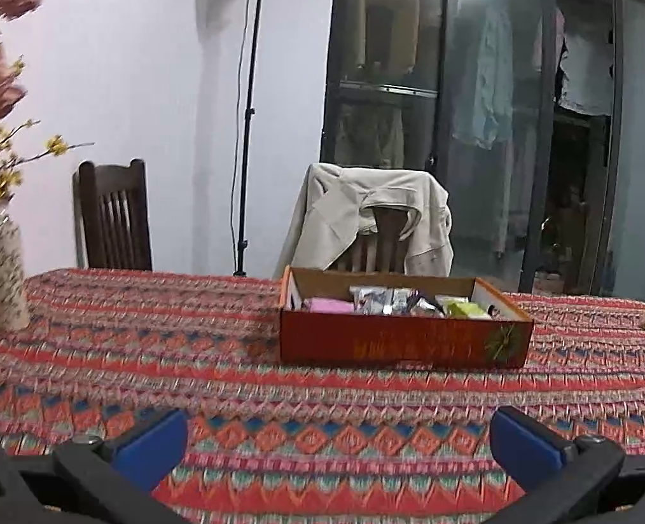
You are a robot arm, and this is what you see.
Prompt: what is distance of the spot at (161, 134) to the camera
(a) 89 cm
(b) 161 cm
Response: (b)

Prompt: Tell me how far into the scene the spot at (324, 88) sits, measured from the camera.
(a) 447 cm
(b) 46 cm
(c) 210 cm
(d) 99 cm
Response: (c)

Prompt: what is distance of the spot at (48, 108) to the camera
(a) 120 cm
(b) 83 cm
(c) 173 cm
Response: (b)

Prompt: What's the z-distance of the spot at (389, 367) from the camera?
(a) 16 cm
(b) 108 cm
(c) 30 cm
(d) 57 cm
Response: (d)

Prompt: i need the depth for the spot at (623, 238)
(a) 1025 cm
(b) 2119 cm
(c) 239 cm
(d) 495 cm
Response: (c)

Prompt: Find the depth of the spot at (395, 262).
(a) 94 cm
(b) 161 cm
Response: (b)

